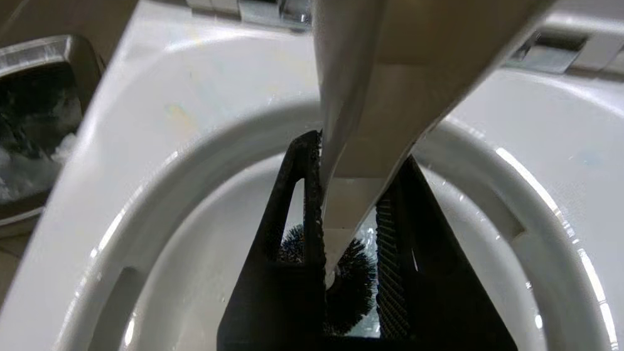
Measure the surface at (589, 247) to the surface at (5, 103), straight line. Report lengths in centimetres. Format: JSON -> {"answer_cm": 59.8}
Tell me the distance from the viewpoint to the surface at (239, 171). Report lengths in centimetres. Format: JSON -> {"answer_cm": 31.0}
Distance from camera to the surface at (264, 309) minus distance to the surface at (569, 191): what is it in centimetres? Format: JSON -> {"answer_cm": -16.8}
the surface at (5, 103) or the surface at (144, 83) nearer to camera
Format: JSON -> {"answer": "surface at (144, 83)"}
